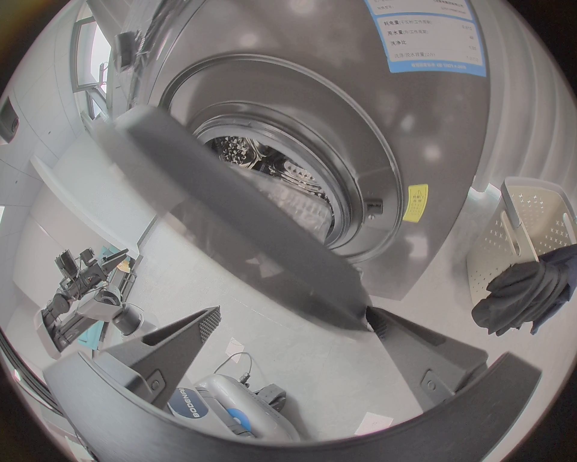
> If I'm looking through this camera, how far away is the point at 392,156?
10.5 cm
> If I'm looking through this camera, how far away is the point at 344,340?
45.9 cm
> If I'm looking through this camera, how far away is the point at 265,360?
52.3 cm
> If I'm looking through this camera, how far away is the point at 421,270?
22.0 cm
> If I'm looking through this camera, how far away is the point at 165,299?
108.6 cm
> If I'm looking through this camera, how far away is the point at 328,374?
40.9 cm
